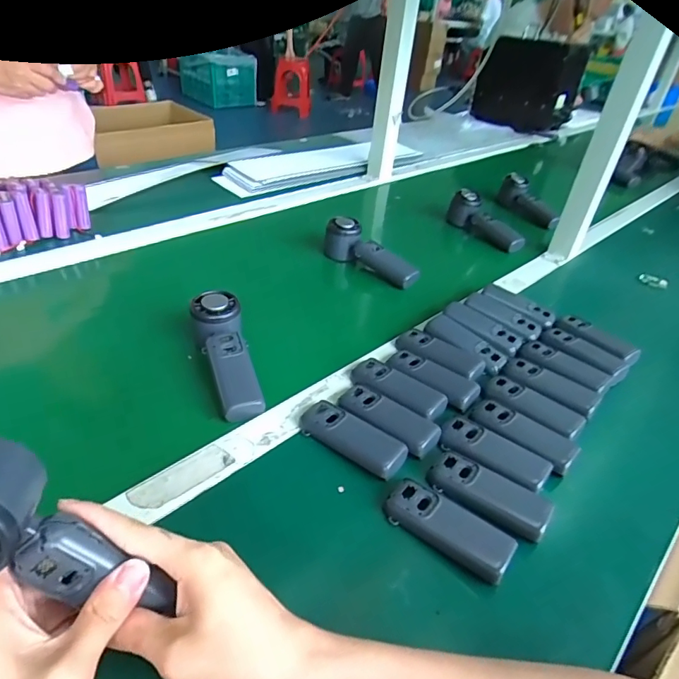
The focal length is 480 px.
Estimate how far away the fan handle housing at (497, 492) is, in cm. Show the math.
Endpoints: (431, 466), (547, 524)
Real span ≈ 11.5 cm
Apparent span = √((547 − 431)² + (524 − 466)²) = 130 px
Distance = focal length × real span / apparent span = 480 × 11.5 / 130 = 42.5 cm
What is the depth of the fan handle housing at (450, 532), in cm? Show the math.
Endpoints: (391, 491), (508, 565)
Real span ≈ 11.4 cm
Apparent span = √((508 − 391)² + (565 − 491)²) = 138 px
Distance = focal length × real span / apparent span = 480 × 11.4 / 138 = 39.7 cm
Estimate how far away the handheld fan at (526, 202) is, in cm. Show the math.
Endpoints: (500, 186), (558, 220)
Real span ≈ 13.6 cm
Apparent span = √((558 − 500)² + (220 − 186)²) = 67 px
Distance = focal length × real span / apparent span = 480 × 13.6 / 67 = 97.4 cm
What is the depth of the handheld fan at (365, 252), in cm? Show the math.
Endpoints: (325, 232), (419, 273)
Real span ≈ 15.8 cm
Apparent span = √((419 − 325)² + (273 − 232)²) = 103 px
Distance = focal length × real span / apparent span = 480 × 15.8 / 103 = 73.6 cm
